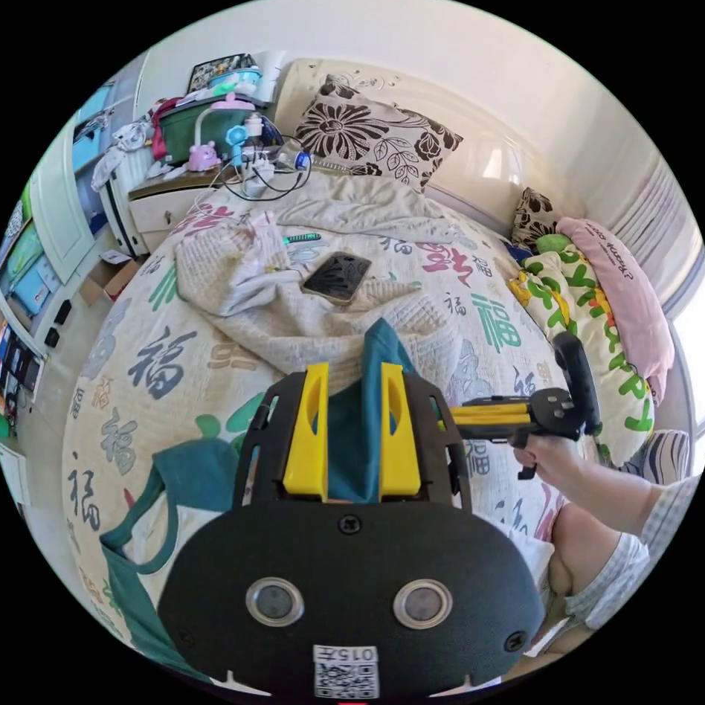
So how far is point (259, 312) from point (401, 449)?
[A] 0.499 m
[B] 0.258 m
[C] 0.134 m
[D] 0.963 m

B

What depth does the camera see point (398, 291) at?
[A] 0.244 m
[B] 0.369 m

B

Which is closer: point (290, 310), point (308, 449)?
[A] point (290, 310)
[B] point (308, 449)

B

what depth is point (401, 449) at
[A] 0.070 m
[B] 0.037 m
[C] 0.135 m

A

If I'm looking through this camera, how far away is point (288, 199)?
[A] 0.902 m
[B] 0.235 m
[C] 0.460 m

C

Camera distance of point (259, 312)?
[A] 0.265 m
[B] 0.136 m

A

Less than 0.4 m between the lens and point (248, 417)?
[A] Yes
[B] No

A

